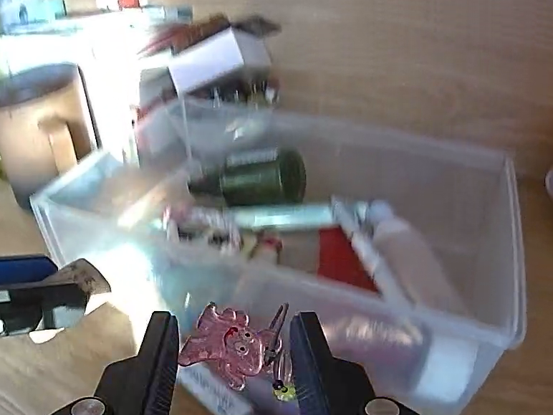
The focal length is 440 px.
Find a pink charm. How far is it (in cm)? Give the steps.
Position in the image: (223, 342)
Endpoints: (194, 329), (272, 364)
Size in pixels = √((272 − 194)² + (364 − 329)²) = 85 px
True size ≈ 2.5 cm
Depth = focal length × true size / size in pixels = 440 × 2.5 / 85 = 12.9 cm
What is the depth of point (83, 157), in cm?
35.8
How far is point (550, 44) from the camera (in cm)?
28.2
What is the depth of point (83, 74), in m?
0.35
